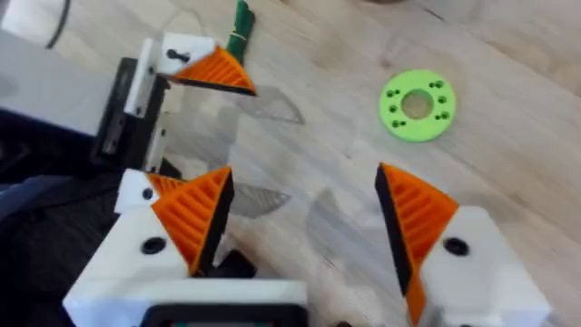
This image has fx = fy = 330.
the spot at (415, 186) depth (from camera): 16 centimeters
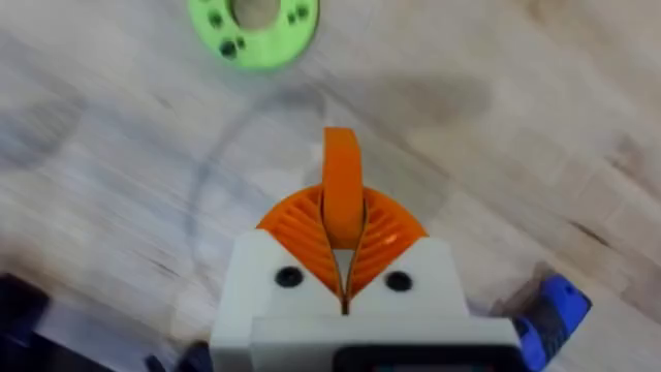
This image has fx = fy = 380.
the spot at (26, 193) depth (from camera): 31 centimeters
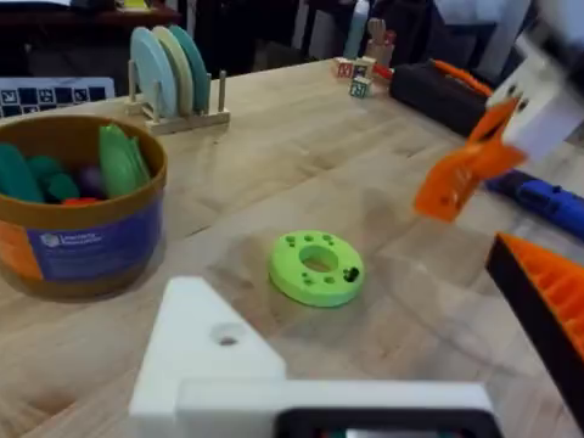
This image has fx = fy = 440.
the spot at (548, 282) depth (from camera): 14 centimeters
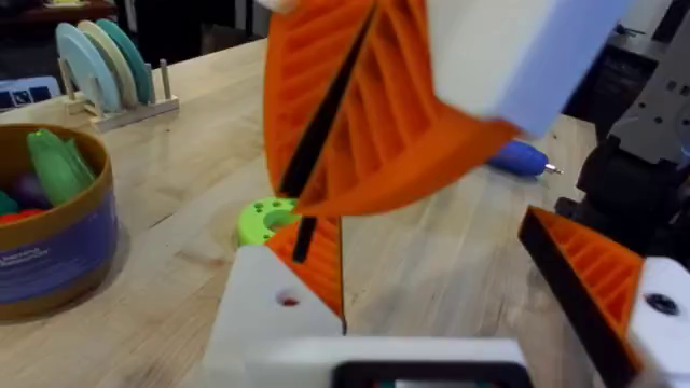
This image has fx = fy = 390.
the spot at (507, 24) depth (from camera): 8 centimeters
